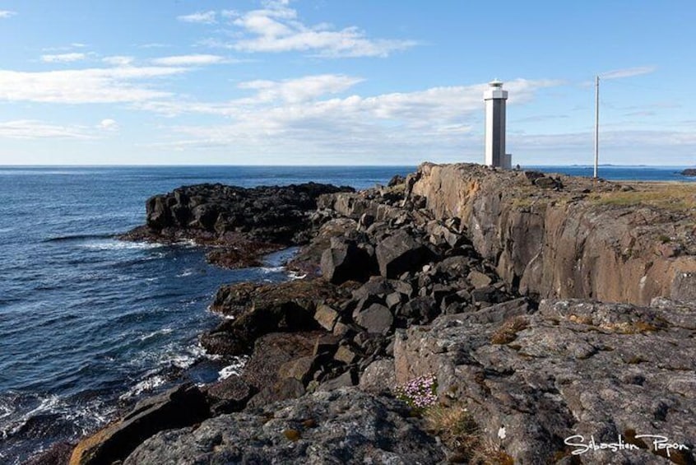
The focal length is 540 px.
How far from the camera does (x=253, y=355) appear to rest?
25.5 meters

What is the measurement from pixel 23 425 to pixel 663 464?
21.8 m

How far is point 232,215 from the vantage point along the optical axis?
65.4 metres

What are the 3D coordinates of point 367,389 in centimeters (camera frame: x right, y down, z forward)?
(36, 289, 989)

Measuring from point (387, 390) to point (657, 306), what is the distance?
6.13m

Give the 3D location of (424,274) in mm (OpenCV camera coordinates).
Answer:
(4654, 2566, 32906)

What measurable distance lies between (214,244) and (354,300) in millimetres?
33688

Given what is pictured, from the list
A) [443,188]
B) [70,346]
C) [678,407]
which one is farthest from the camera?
[443,188]

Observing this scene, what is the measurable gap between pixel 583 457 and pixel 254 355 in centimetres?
2050

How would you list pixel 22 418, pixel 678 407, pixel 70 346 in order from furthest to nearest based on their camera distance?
pixel 70 346
pixel 22 418
pixel 678 407

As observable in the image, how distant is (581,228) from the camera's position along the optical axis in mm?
23812

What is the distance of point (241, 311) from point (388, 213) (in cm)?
2498

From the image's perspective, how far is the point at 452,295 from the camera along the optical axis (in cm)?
2858

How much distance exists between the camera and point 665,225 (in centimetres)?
1966

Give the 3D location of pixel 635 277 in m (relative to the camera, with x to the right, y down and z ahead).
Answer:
(9.78, 1.54, 18.30)

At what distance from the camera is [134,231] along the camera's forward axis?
226 feet

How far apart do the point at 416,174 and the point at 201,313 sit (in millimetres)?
35822

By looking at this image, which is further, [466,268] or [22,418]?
[466,268]

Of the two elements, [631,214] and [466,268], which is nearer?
[631,214]

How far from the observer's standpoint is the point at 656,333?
9.86 m

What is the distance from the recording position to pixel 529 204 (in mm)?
31078

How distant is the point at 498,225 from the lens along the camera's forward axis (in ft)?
116

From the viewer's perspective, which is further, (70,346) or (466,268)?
(466,268)
